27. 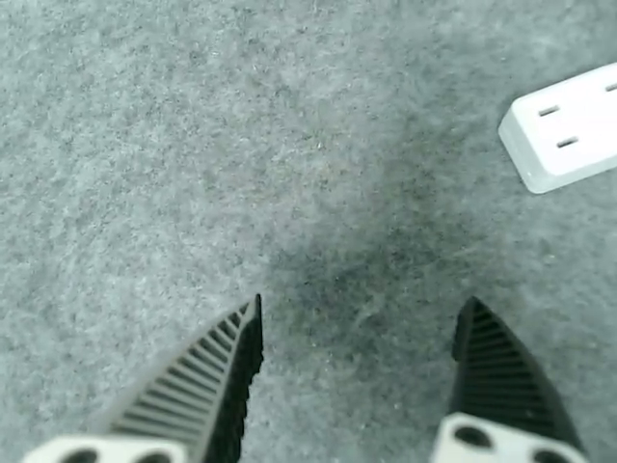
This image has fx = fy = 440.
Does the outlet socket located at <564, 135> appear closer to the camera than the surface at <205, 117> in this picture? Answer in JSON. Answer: {"answer": true}
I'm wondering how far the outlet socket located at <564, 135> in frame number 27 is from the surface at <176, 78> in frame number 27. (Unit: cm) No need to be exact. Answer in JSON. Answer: {"answer_cm": 12}
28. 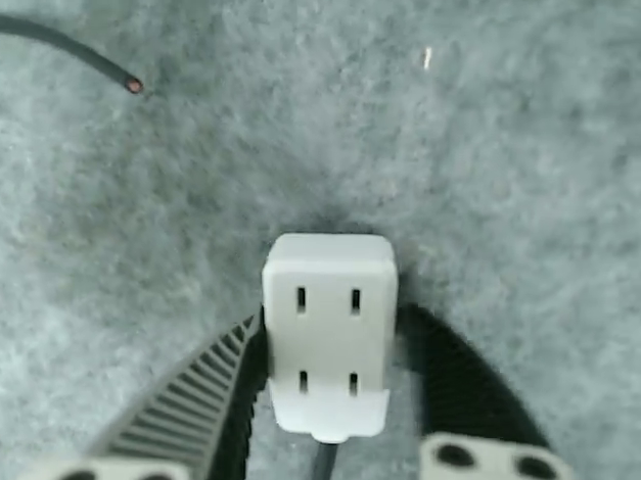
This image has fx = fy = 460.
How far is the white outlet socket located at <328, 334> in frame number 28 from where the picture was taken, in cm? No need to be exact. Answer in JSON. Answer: {"answer_cm": 11}
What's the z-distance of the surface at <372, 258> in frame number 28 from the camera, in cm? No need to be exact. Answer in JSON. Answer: {"answer_cm": 10}
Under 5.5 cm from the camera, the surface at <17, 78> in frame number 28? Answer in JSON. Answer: {"answer": false}
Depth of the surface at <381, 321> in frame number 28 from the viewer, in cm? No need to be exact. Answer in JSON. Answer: {"answer_cm": 11}
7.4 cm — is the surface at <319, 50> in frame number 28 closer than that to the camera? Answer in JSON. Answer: {"answer": false}
